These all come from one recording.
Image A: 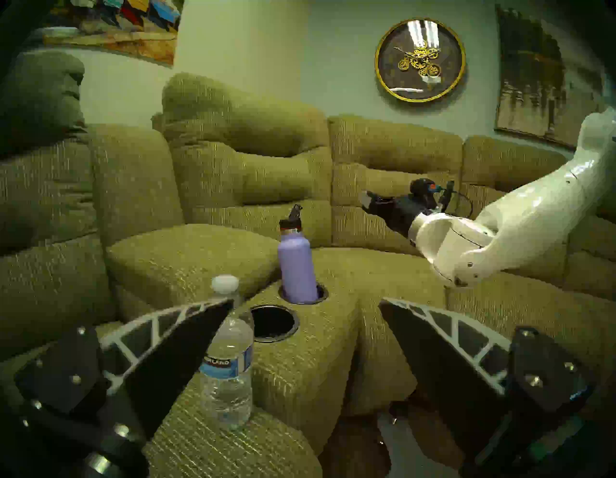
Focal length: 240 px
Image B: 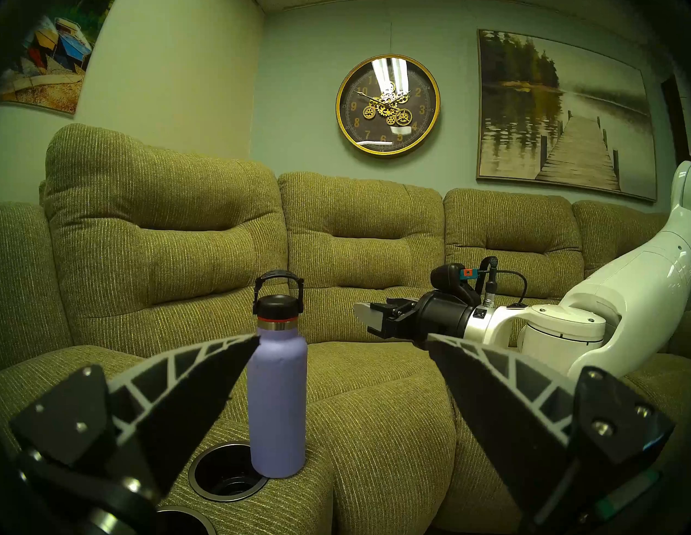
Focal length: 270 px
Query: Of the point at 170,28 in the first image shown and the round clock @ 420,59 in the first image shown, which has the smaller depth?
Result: Closer: the point at 170,28 in the first image shown
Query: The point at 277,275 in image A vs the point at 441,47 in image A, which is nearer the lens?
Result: The point at 277,275 in image A.
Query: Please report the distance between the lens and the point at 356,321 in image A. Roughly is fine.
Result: 20 in from the camera.
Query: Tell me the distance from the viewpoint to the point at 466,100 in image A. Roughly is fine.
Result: Its depth is about 51 in.
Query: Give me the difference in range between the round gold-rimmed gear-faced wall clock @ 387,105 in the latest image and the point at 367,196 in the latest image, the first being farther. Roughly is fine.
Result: Roughly 15 in.
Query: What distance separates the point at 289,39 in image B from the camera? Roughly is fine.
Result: That's 62 in.
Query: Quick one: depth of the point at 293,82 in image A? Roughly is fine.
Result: Estimated at 68 in.
